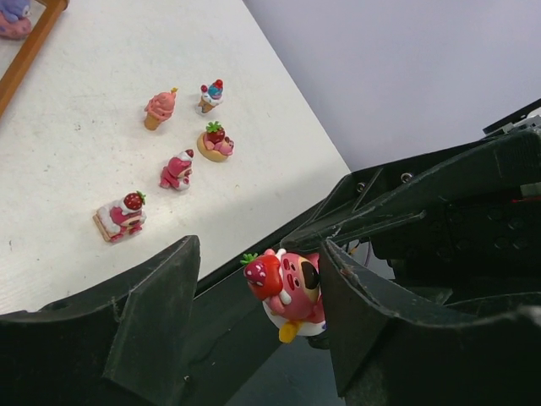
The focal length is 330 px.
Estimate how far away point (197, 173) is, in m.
0.556
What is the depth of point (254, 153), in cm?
67.9
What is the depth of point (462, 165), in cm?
15.0
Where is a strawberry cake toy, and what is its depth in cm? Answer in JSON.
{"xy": [121, 217], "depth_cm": 38.9}
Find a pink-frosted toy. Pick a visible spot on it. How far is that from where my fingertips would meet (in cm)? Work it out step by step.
Where the fingertips would meet: pixel (257, 245), depth: about 14.9 cm
Pink-frosted toy: pixel (175, 173), depth: about 48.0 cm
Forward = object depth - fingertip depth = 48.0 - 14.9 = 33.1 cm
Right of the fingertips: about -13.0 cm
Down from the fingertips: about -6.5 cm
Straight-line distance = sqrt(forward^2 + right^2 + down^2) = sqrt(33.1^2 + (-13.0)^2 + (-6.5)^2) = 36.2 cm
